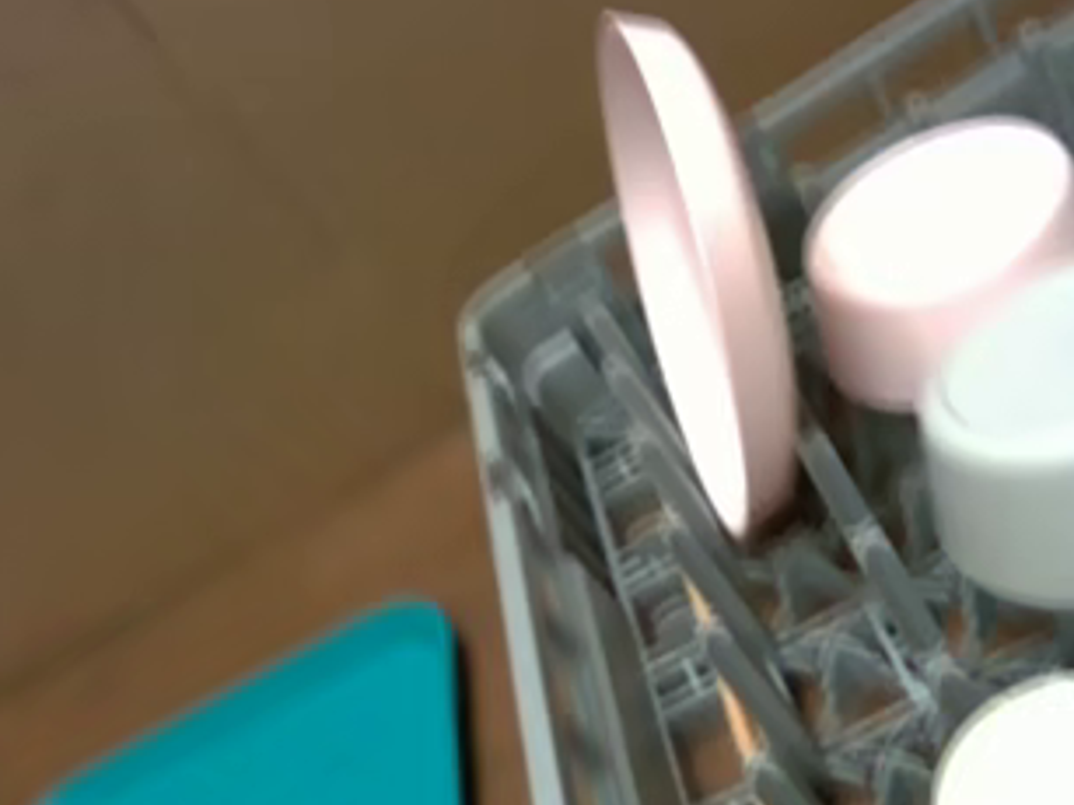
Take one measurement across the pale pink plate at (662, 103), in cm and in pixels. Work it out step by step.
Real size ≈ 16.2 cm
Opposite edges: (637, 18), (769, 512)
Size in pixels = √((769 - 637)² + (512 - 18)²) = 511 px
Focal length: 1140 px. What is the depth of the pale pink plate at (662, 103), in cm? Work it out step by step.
Depth = focal length · real size / size in pixels = 1140 · 16.2 / 511 = 36.1 cm
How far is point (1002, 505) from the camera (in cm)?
30.9
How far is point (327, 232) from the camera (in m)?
0.610
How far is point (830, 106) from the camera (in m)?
0.505
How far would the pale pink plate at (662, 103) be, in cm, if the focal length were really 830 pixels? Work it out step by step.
Depth = focal length · real size / size in pixels = 830 · 16.2 / 511 = 26.3 cm
